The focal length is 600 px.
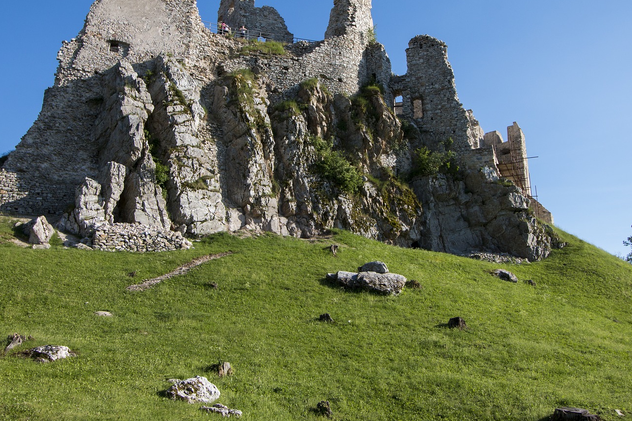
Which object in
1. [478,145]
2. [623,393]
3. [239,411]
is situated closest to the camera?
[239,411]

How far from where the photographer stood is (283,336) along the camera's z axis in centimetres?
1997

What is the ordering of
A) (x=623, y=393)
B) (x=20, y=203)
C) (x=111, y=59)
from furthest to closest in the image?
(x=111, y=59) → (x=20, y=203) → (x=623, y=393)

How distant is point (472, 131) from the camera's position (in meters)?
43.3

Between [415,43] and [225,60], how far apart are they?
15241 mm

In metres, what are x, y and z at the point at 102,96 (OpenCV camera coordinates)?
(-12.21, -6.52, 34.26)

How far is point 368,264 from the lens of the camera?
26837 mm

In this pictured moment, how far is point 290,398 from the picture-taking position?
51.6ft

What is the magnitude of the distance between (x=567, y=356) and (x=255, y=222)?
17.6 m

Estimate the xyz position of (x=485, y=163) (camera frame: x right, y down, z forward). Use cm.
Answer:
(1154, -321, 4078)

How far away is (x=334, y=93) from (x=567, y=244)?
1820 cm

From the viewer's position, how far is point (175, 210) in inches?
1189

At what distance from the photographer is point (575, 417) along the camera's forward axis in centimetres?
1493

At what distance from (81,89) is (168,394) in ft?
81.1

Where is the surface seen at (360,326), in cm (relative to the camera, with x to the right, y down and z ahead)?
(157, 405, 2122)

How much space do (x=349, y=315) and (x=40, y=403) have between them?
11.8 m

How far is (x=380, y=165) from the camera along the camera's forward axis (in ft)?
130

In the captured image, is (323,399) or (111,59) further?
(111,59)

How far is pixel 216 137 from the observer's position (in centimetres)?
3510

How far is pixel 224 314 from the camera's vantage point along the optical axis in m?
21.5

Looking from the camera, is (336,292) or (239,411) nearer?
(239,411)

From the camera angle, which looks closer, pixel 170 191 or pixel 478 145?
pixel 170 191

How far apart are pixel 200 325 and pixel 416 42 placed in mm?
32417
